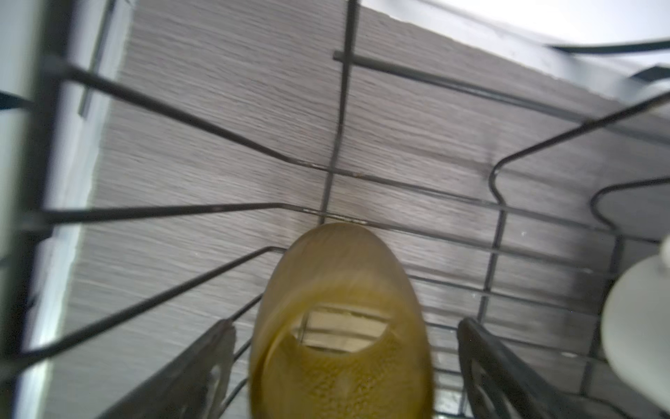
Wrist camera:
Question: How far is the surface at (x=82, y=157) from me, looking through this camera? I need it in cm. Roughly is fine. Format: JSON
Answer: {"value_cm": 15}

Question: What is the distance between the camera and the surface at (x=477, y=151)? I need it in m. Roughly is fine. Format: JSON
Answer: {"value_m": 0.16}

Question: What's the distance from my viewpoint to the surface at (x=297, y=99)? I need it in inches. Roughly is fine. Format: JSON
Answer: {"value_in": 6}

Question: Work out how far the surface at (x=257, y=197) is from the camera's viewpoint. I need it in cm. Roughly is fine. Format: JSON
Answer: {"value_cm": 16}

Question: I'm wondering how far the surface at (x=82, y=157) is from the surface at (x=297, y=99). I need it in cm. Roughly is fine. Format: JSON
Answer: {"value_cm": 14}

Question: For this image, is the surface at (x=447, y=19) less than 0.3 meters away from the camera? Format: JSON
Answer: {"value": true}

